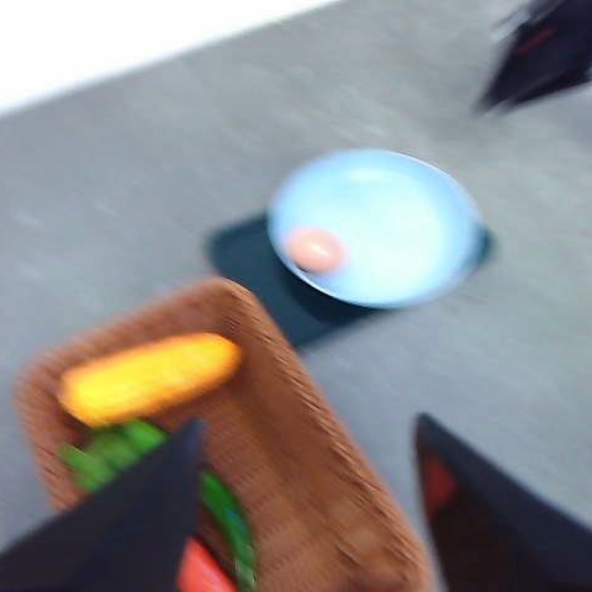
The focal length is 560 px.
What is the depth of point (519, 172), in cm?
66.0
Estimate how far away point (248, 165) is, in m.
0.667
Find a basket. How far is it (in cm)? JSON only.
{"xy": [329, 529], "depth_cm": 41.8}
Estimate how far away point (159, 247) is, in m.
0.593
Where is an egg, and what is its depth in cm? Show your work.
Location: (313, 249)
Endpoints: (285, 250), (343, 250)
Apparent size = 343 − 285 = 58 px
Physical size ≈ 5.7 cm
Distance from the camera = focal length × physical size / apparent size = 560 × 5.7 / 58 = 55.0 cm
